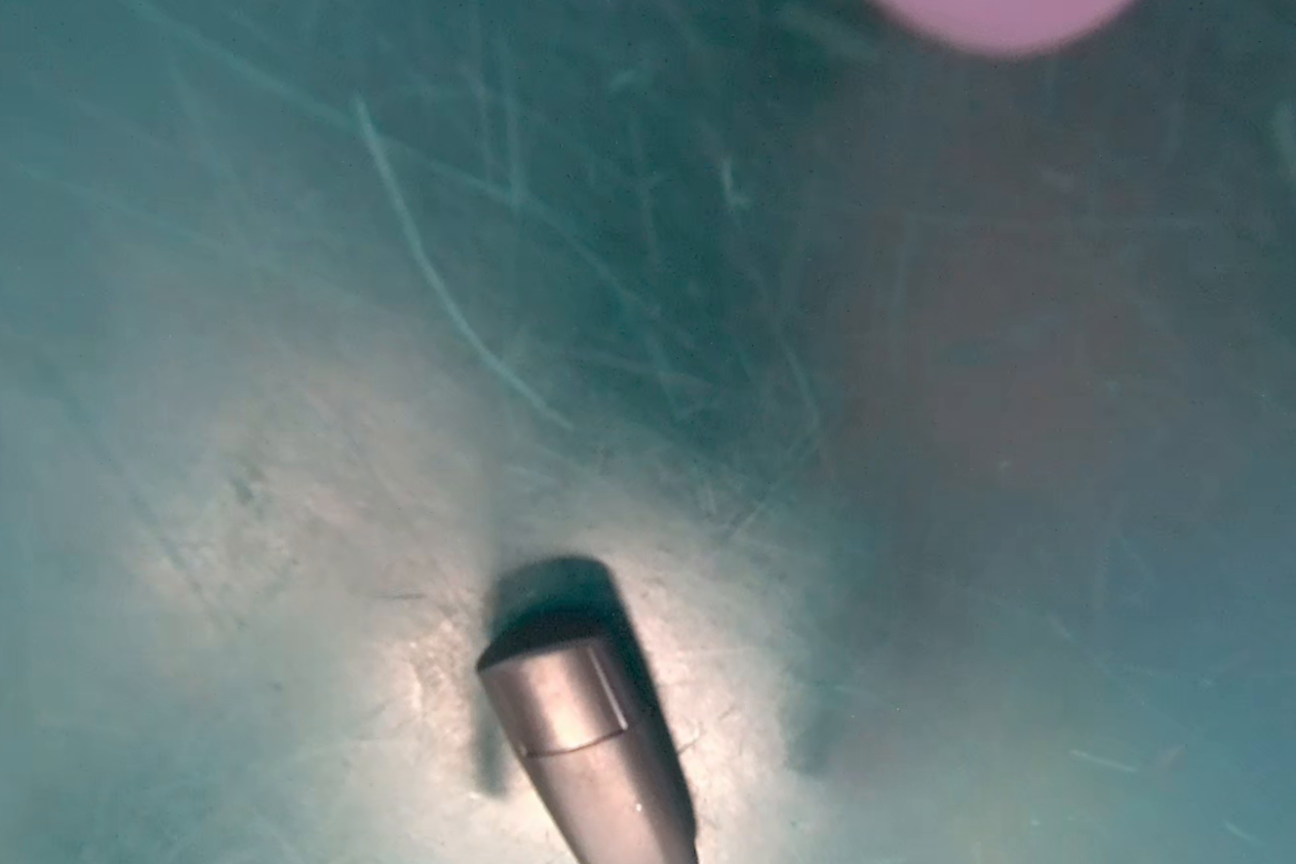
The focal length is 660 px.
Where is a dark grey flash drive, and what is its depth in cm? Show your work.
Pixel: (582, 728)
Endpoints: (540, 796), (660, 729)
Size in the image = sqrt((660 - 540)^2 + (796 - 729)^2) = 137 px
True size ≈ 2.0 cm
Depth = focal length * true size / size in the image = 660 * 2.0 / 137 = 9.6 cm
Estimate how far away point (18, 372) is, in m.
0.077
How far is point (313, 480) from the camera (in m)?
0.083
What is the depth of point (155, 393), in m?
0.078
